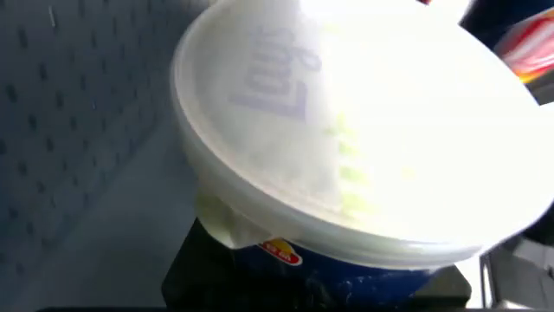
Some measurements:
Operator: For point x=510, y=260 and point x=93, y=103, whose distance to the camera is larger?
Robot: Point x=510, y=260
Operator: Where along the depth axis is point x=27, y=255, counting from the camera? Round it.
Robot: 0.23 m
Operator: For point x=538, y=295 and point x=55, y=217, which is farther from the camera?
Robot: Point x=538, y=295
